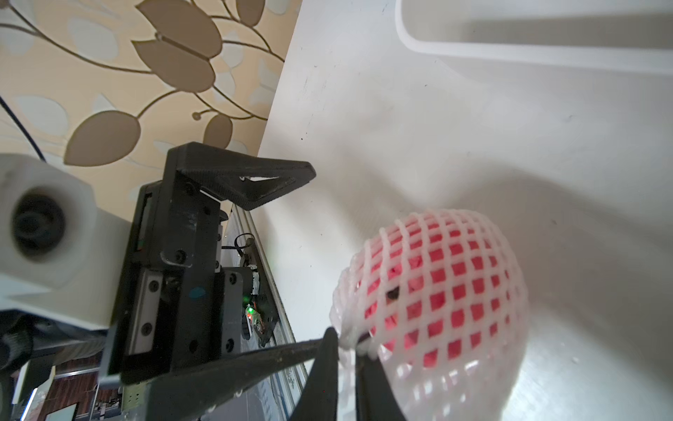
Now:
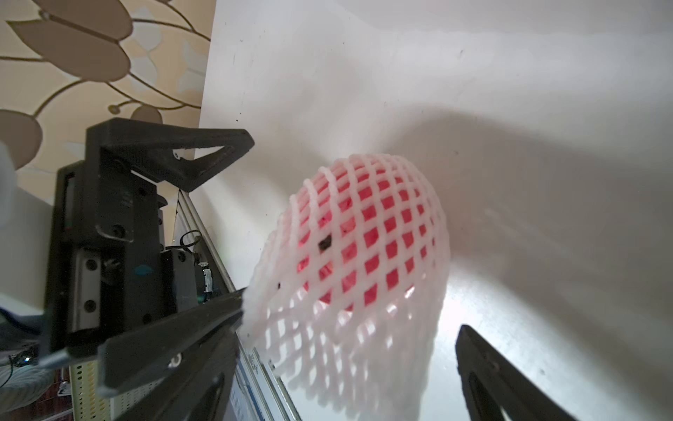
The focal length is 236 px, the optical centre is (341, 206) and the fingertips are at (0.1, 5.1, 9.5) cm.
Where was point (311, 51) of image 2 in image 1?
[389, 86]
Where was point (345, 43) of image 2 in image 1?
[427, 86]
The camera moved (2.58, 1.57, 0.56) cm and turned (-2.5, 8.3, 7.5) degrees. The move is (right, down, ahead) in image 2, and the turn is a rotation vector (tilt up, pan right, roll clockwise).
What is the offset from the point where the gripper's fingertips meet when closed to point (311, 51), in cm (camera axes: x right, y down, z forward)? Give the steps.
In image 1: (389, 86)
Lens distortion: small
With the camera's turn undone = (389, 86) rotated by (2.5, -8.3, -7.5) degrees = (338, 71)
Disparity in x = 338 - 311 = 27 px
Pixels from centre = 338 - 341 = -3 px
Depth = (focal length × move right - pixels from centre × move ahead) / disparity = (236 × 2.58 - (-3) × 0.56) / 27 = (608.88 - (-1.68)) / 27 = 610.56 / 27 = 22.6 cm
Right of the camera ≈ -2.9 cm
Down from the camera ≈ -13.8 cm
From the fingertips = (right, down, depth) - fingertips = (-2.9, -13.8, 22.6) - (0.1, 5.1, 9.5) = (-3.0, -18.9, 13.1) cm
Between the fingers? no
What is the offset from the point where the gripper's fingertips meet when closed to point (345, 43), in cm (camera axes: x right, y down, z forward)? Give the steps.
In image 1: (427, 86)
Lens distortion: small
With the camera's turn undone = (427, 86) rotated by (2.5, -8.3, -7.5) degrees = (375, 69)
Disparity in x = 375 - 345 = 30 px
Pixels from centre = 375 - 341 = 34 px
Depth = (focal length × move right - pixels from centre × move ahead) / disparity = (236 × 2.58 - 34 × 0.56) / 30 = (608.88 - 19.04) / 30 = 589.84 / 30 = 19.7 cm
Right of the camera ≈ 0.2 cm
Down from the camera ≈ -12.7 cm
From the fingertips = (right, down, depth) - fingertips = (0.2, -12.7, 19.7) - (0.1, 5.1, 9.5) = (0.1, -17.8, 10.2) cm
Between the fingers? no
